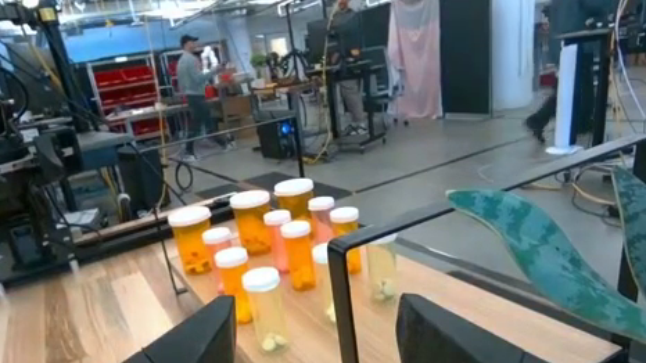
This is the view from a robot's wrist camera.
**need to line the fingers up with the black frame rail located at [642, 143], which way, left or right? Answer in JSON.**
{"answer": "right"}

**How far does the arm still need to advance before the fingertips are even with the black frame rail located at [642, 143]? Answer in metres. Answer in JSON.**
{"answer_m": 0.187}

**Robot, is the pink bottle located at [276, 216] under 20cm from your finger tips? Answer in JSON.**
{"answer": false}

